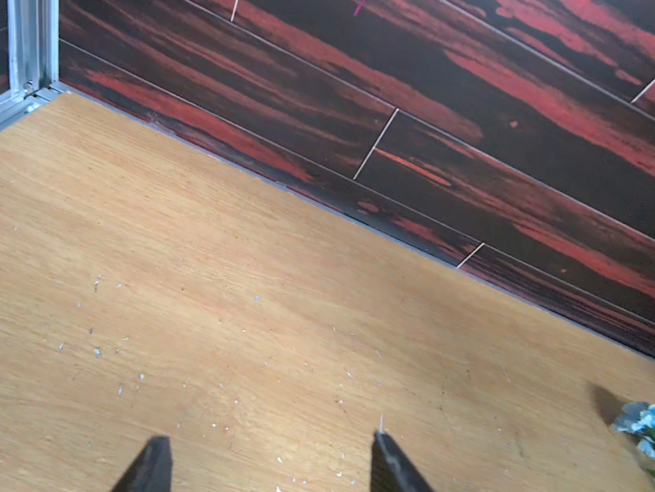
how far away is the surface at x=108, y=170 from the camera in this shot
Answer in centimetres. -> 38.5
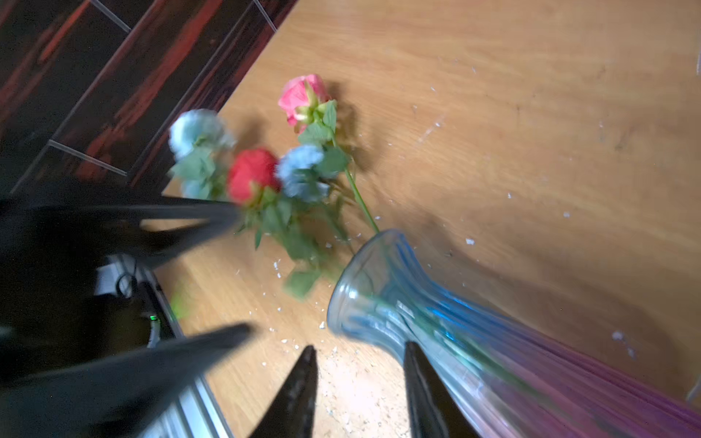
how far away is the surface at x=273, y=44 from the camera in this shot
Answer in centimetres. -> 51.9
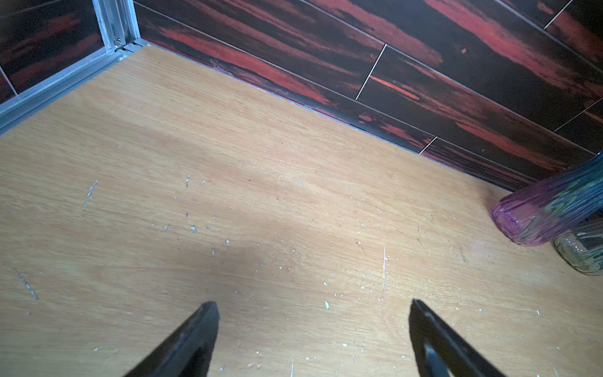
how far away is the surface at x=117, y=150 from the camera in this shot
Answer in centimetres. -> 25.0
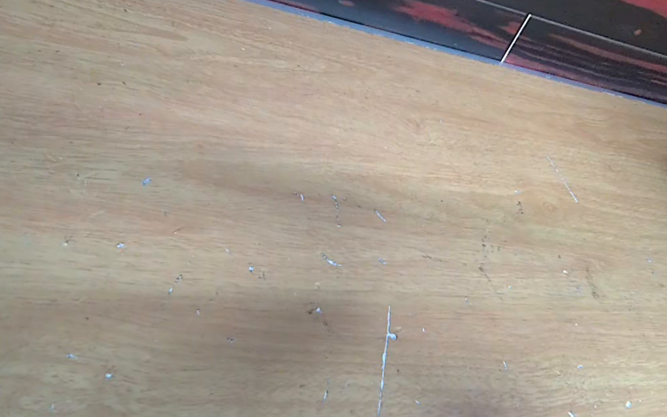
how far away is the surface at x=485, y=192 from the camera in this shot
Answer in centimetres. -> 33.8
